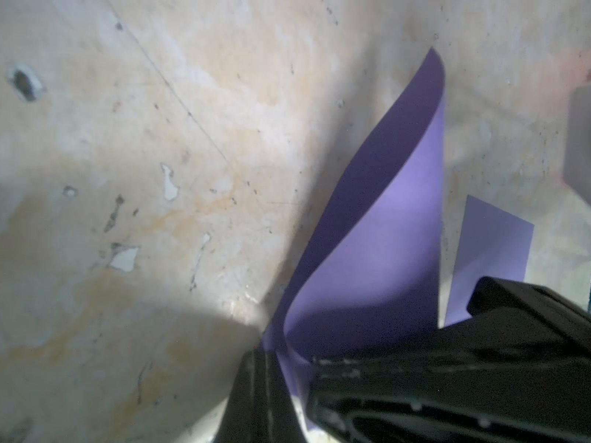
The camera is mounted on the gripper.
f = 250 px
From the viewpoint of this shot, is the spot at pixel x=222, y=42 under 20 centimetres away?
yep
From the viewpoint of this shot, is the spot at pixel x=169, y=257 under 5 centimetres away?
nope
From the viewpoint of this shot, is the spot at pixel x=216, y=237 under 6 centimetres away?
nope
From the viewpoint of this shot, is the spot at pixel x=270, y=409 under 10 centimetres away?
yep
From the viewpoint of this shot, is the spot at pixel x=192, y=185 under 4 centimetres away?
nope
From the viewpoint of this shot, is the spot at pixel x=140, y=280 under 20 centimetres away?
yep
